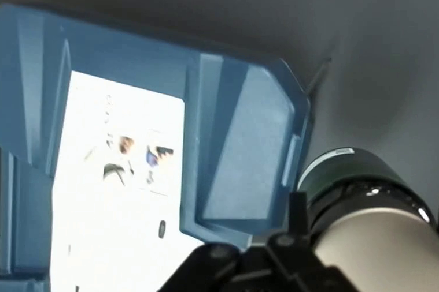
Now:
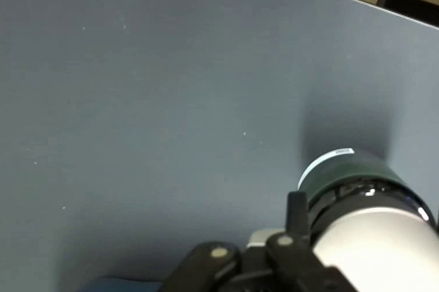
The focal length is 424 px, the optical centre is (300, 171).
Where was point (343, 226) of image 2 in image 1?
moved
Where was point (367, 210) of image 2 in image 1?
moved
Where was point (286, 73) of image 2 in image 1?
out of view
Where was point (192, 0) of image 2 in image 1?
out of view
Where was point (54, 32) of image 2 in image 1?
out of view
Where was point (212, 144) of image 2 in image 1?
out of view
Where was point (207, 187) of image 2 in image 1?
out of view
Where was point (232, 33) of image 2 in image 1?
out of view
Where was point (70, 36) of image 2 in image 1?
out of view
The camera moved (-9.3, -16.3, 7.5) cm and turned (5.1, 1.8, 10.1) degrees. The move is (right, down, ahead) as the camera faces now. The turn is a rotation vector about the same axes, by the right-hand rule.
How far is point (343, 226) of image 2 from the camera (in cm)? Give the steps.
Same point in image 1: it moved, so can't triangulate
Depth ≈ 15.1 cm
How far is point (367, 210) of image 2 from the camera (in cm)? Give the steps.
Same point in image 1: it moved, so can't triangulate
Depth ≈ 15.1 cm
